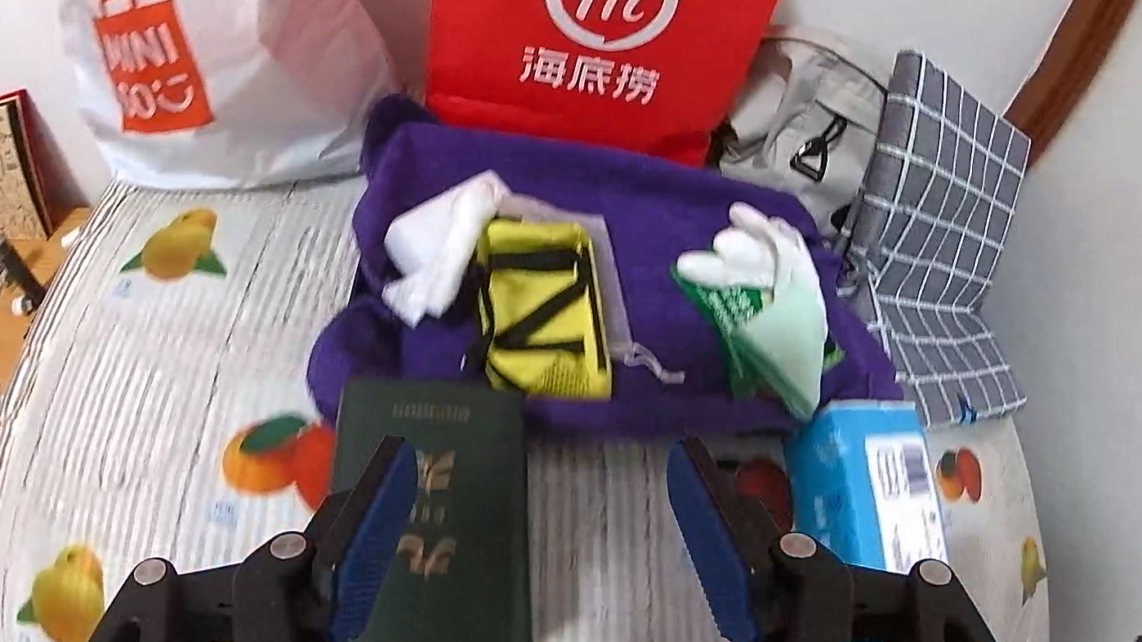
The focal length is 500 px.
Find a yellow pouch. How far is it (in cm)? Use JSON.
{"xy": [539, 301], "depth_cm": 27.3}
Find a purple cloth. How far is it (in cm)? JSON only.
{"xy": [662, 209], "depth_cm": 38.0}
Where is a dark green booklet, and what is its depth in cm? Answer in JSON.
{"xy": [452, 611], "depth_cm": 15.4}
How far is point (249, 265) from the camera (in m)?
0.281
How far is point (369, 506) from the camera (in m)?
0.087
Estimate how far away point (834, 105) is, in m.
0.333
